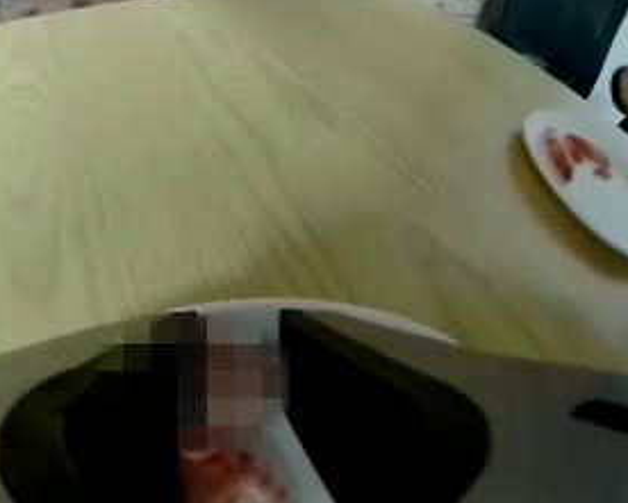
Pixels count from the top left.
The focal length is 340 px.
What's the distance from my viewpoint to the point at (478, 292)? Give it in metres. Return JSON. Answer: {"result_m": 0.171}
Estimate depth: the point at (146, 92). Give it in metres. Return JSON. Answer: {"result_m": 0.188}
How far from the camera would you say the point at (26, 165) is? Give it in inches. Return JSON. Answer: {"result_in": 5.5}
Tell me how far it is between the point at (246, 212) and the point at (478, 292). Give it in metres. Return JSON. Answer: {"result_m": 0.118}
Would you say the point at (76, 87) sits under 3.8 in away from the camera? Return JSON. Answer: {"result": false}
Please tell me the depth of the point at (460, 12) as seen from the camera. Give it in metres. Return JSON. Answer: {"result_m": 0.887}
